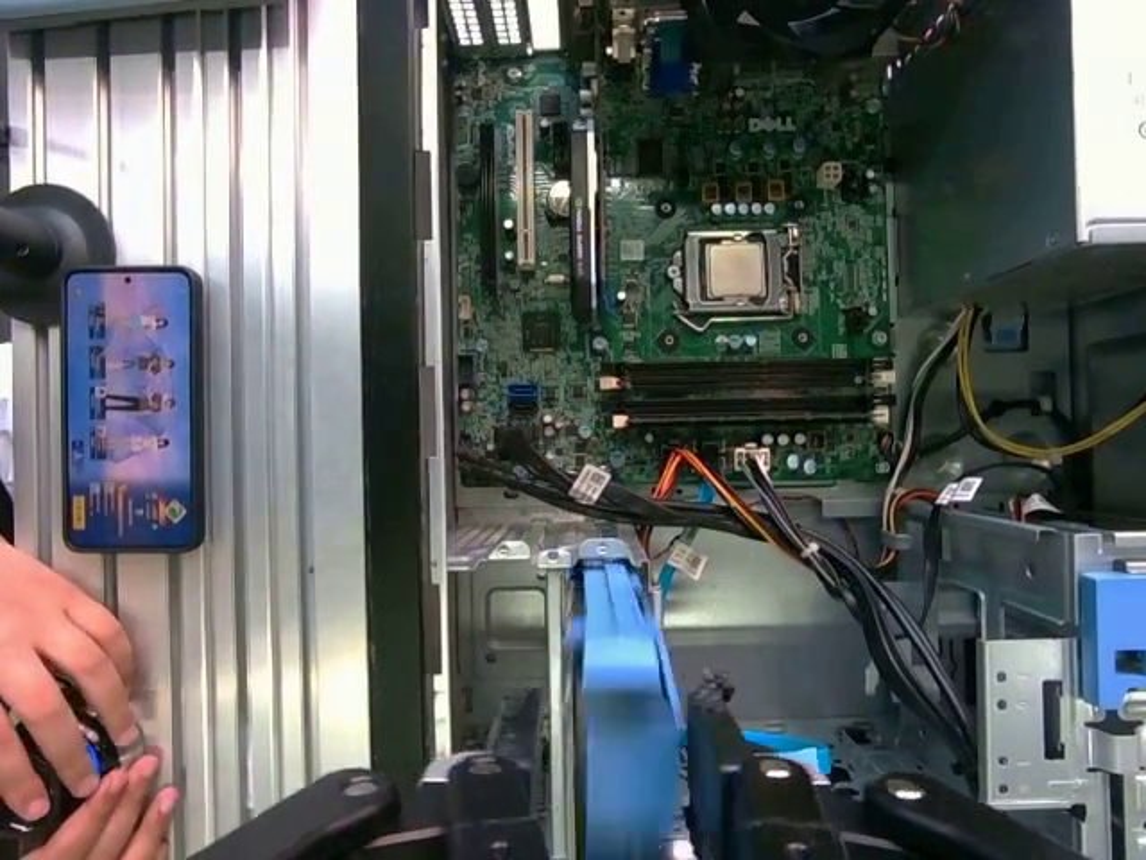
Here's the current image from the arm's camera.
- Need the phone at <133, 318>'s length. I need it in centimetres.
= 16.4
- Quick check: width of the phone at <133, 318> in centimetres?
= 8.1
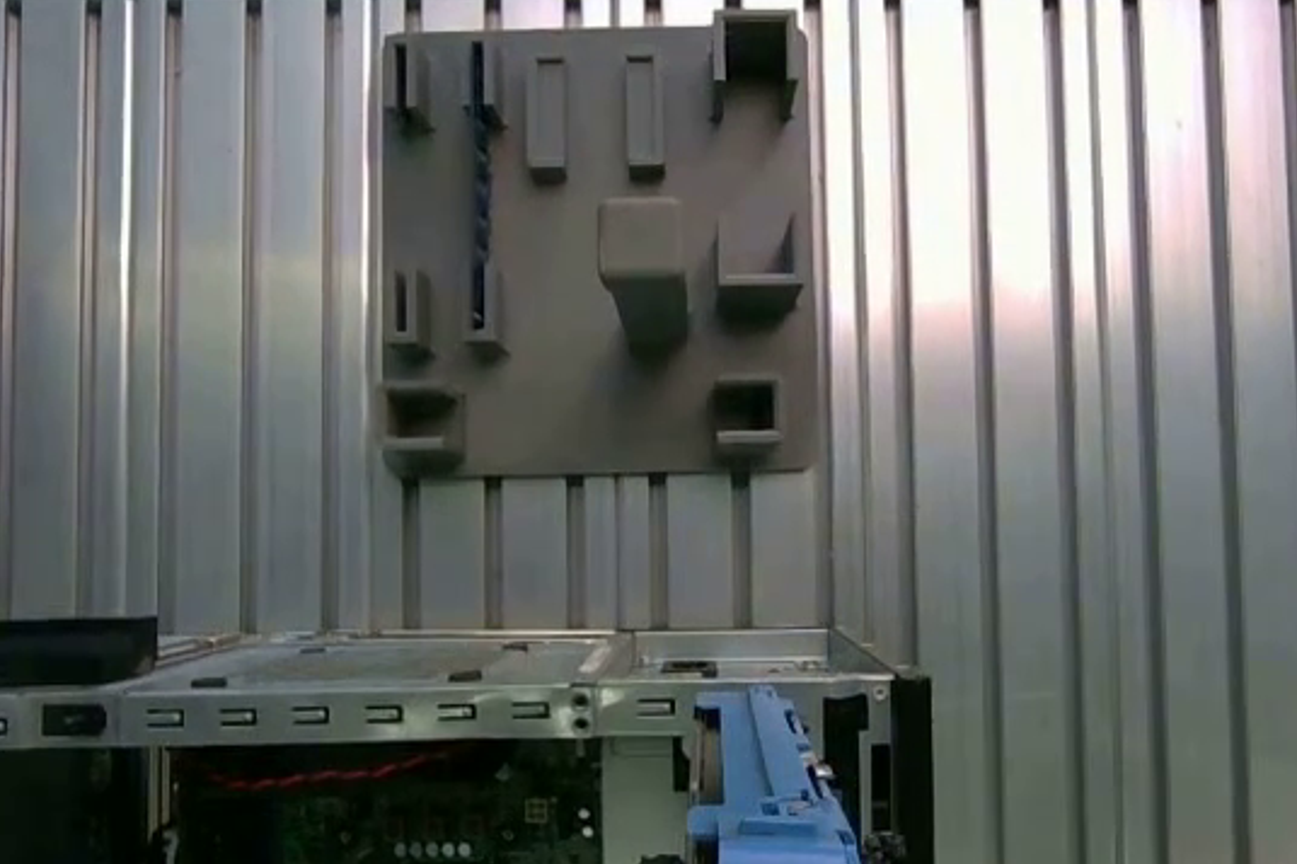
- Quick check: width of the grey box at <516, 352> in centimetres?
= 20.4
